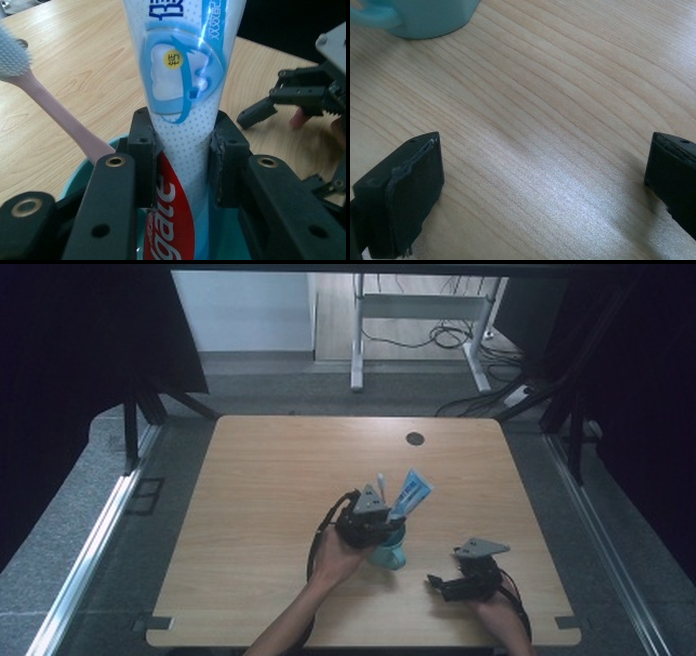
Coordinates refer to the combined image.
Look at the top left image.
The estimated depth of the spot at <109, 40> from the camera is 14.5 inches.
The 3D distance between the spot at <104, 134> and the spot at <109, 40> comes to 7.7 inches.
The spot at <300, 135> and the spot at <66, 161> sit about 10.0 inches from each other.
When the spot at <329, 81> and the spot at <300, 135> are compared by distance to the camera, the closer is the spot at <329, 81>.
